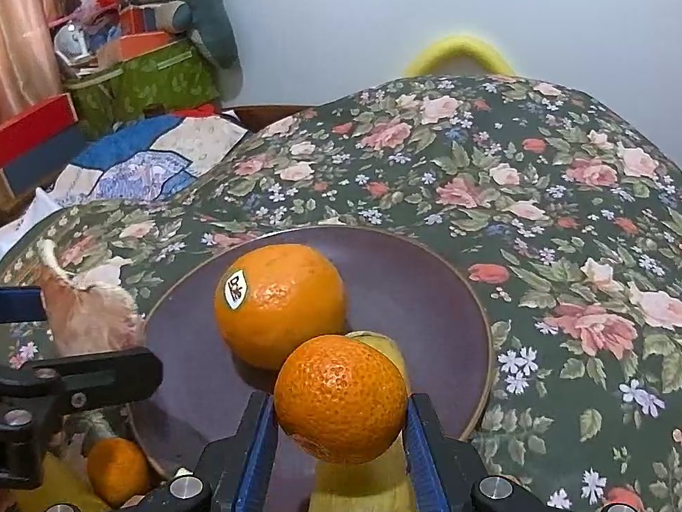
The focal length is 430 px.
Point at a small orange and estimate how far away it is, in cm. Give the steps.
Location: (338, 392)
Edge pixels: (284, 363), (396, 436)
Size in the image = √((396 − 284)² + (436 − 363)²) = 134 px
Actual size ≈ 3.6 cm
Depth = focal length × actual size / size in the image = 430 × 3.6 / 134 = 11.6 cm
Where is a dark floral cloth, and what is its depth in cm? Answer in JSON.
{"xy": [636, 382], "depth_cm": 19.2}
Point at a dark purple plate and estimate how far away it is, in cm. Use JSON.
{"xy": [408, 294], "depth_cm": 24.3}
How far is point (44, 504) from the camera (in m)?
0.140
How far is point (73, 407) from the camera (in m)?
0.106
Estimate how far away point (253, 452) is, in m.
0.091
